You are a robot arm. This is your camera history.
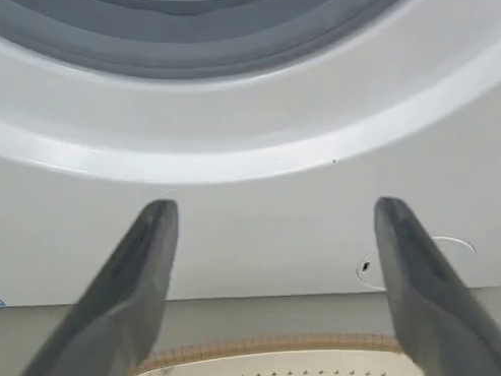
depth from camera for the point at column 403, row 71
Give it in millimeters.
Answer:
311mm
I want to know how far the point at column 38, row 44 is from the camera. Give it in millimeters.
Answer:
300mm
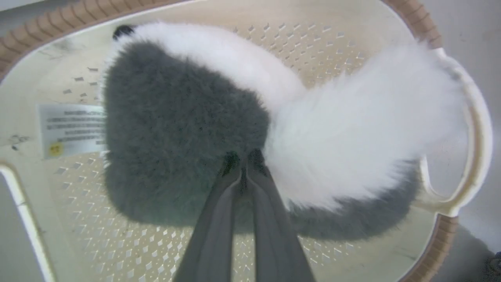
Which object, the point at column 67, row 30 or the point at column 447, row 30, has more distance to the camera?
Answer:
the point at column 447, row 30
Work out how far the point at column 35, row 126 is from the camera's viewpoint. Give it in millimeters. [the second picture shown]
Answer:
130mm
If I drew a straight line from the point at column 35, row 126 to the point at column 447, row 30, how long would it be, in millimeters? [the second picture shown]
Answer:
525mm
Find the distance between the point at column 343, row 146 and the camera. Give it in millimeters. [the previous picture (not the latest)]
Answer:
347mm
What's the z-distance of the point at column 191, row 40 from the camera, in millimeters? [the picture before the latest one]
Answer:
304mm
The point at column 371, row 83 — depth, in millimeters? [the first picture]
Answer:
320mm
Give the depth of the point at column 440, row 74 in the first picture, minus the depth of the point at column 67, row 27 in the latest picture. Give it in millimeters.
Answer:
200mm
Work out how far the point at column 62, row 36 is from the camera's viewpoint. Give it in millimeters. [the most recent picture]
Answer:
113mm
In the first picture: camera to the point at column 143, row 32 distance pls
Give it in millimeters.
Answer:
310mm
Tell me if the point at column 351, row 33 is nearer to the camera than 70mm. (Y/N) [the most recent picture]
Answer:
N
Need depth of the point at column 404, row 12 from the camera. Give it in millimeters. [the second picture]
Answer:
121mm
